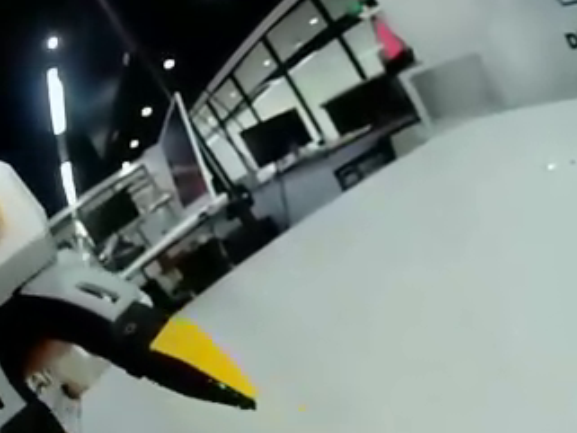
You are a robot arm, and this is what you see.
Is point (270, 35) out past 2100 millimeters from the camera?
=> yes
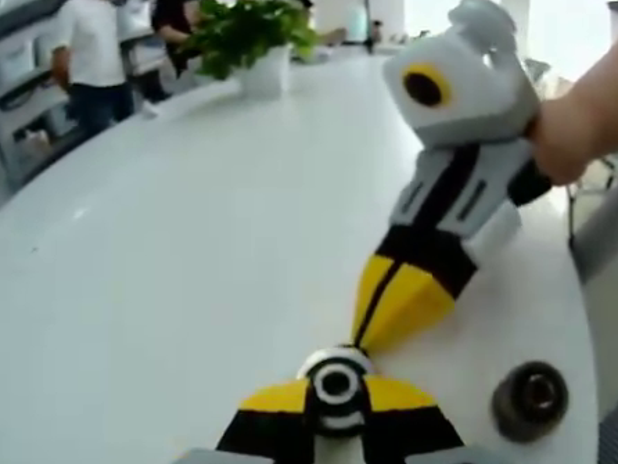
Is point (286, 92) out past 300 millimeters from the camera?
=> yes
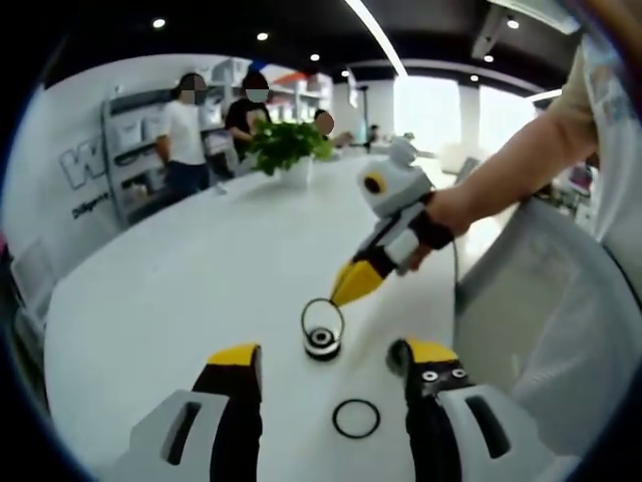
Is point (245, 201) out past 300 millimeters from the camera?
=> yes
